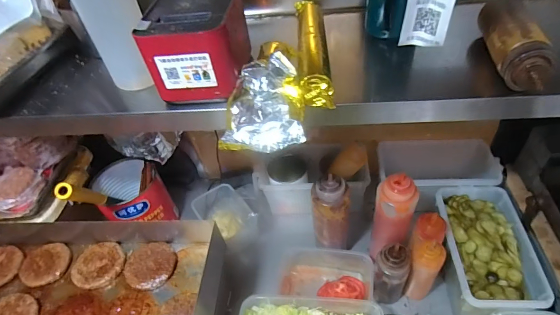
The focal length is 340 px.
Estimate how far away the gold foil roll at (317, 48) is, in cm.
51.3
